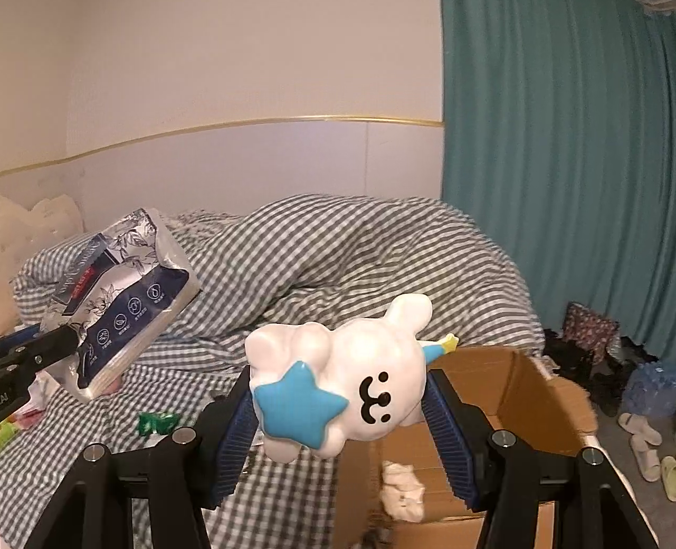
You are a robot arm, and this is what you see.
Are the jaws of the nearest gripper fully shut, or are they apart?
Apart, gripping an object
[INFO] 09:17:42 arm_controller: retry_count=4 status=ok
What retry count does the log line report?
The log line reports a retry count of 4.
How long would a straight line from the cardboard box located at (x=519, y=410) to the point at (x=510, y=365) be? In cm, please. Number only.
7.3
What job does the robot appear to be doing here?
Picking up and moving items
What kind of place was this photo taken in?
It looks like a bedroom, with a bed covered in checkered bedding and a teal curtain.
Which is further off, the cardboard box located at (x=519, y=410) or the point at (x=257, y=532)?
cardboard box located at (x=519, y=410)
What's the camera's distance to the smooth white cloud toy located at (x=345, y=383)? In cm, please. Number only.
9.4
